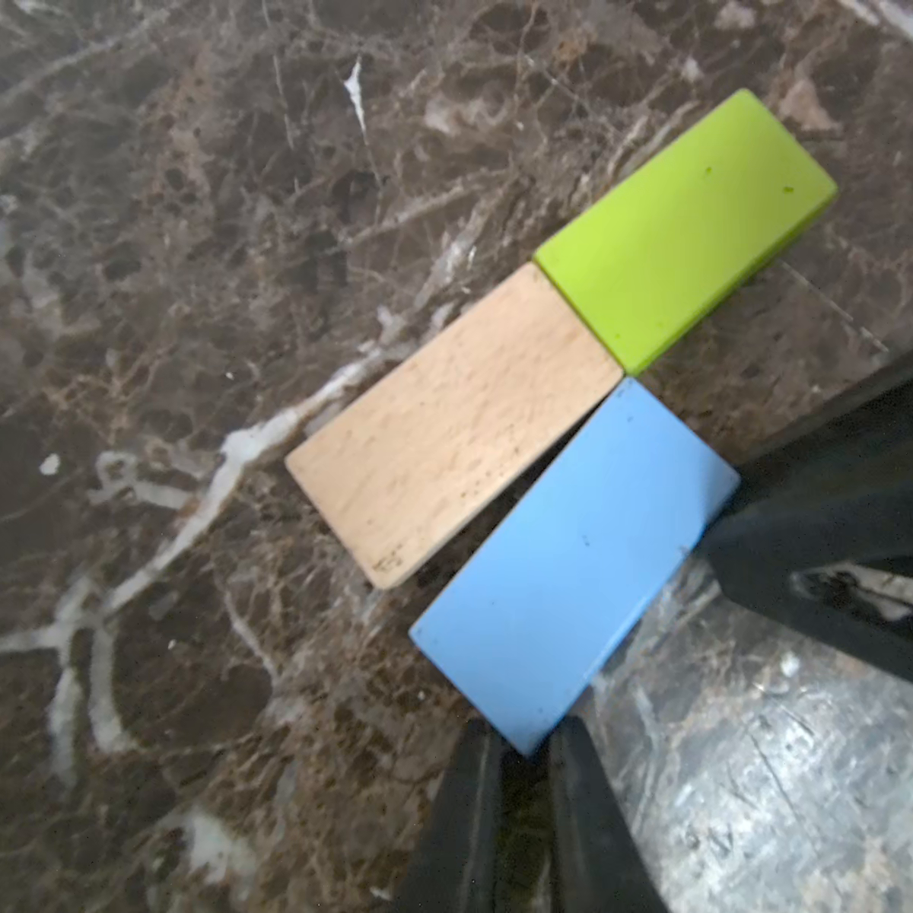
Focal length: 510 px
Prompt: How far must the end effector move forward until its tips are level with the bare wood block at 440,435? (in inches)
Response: The bare wood block at 440,435 lies ahead of the gripper tips, along the gripper axis, by 0.9 in.

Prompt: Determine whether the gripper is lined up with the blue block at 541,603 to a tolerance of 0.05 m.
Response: yes

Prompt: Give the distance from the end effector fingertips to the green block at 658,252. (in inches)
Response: Measured at the fingertips, my distance to the green block at 658,252 is 3.7 in.

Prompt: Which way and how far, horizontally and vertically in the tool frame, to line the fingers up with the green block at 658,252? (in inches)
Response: The sideways and vertical offset from the gripper's axis to the green block at 658,252 is 1.1 in to the right and 3.0 in up.

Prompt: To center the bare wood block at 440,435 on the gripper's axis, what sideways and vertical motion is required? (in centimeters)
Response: In the gripper's frame, pointing the fingers straight at the bare wood block at 440,435 calls for a shift of 1.5 cm to the left and 4.9 cm up.

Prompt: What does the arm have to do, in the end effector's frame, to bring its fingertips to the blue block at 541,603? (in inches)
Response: The fingertips will meet the blue block at 541,603 after a gripper-frame move of 0.1 in to the right, 1.0 in up and 0.2 in forward.

